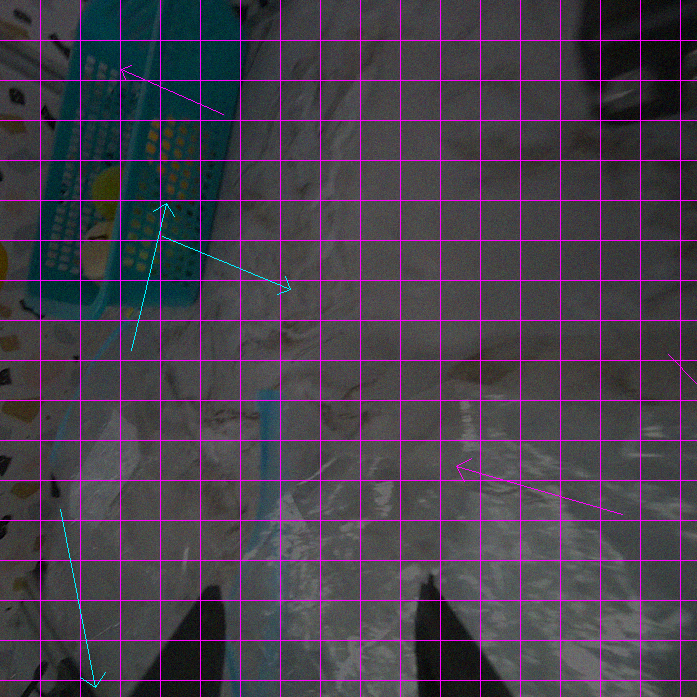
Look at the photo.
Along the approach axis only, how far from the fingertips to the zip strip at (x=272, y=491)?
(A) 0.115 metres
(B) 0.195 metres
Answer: (B) 0.195 metres
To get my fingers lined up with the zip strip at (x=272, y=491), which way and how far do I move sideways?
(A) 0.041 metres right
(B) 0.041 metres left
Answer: (B) 0.041 metres left
